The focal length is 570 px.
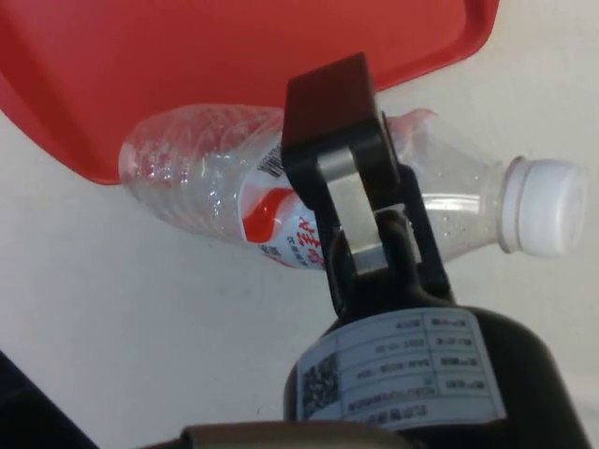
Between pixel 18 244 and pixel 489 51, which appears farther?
pixel 18 244

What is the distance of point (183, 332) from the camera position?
617 millimetres

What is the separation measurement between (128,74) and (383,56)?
20.0 cm

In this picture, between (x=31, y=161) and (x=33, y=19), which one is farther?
(x=31, y=161)

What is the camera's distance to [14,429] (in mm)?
766

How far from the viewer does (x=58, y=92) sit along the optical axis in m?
0.46

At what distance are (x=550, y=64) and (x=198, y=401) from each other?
51.5 centimetres

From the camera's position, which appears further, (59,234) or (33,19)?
(59,234)

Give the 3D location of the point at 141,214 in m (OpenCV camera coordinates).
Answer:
(-0.148, -0.019, 0.531)

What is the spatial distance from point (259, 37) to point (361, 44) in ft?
0.26

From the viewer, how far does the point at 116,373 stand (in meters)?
0.65

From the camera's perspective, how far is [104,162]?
19.40 inches

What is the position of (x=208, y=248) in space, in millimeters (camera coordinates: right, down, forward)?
(-90, 13, 552)

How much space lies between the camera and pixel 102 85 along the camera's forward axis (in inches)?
18.05

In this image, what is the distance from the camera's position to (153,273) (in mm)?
570

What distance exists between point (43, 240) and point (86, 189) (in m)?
0.08

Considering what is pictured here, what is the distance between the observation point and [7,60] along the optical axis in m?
0.43
